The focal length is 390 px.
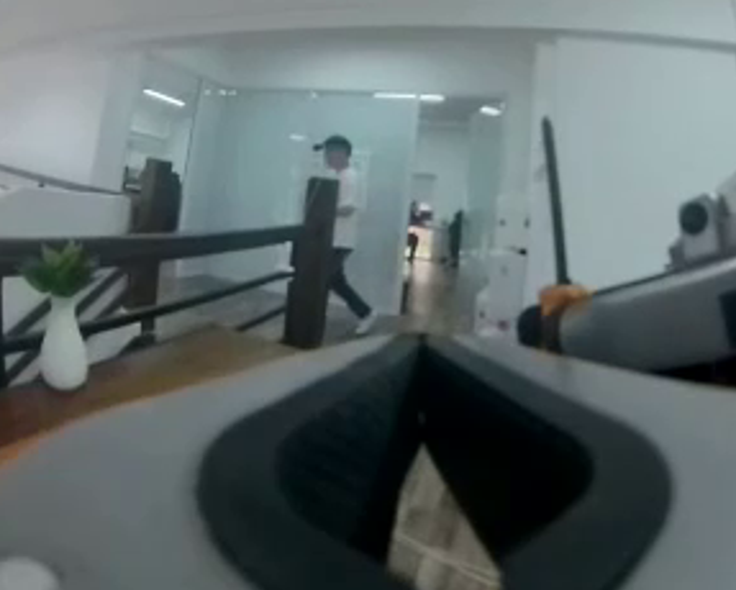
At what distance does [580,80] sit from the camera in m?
1.62

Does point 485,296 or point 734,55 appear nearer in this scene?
point 734,55

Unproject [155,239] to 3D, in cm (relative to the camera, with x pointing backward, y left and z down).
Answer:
(-112.1, 64.5, -13.2)

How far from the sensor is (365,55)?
3.59 metres

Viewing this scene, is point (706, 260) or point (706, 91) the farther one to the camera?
point (706, 91)

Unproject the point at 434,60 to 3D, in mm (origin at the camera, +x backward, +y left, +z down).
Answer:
(-3496, -691, -2425)

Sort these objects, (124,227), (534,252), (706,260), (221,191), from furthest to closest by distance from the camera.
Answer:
(221,191) > (534,252) > (124,227) > (706,260)

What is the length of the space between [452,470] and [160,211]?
3.15m

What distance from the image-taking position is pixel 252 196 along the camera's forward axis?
4.57 meters

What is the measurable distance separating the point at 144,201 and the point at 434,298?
3495mm

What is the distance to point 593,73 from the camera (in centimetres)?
159.1

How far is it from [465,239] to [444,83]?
2.11 meters

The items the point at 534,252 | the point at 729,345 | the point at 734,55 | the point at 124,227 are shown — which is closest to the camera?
the point at 729,345

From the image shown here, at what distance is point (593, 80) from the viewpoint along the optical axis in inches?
63.08

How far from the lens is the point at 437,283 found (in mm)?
5242

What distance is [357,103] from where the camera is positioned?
13.163 ft

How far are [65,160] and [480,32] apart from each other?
3.96m

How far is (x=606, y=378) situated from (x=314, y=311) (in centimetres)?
230.1

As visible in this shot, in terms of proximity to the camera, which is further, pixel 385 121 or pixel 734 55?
pixel 385 121

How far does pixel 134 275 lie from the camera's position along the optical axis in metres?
2.76

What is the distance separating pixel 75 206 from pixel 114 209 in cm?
32.7

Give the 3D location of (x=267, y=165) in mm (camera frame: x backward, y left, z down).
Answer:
(-4448, 1235, -1494)

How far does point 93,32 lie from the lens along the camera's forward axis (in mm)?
2623
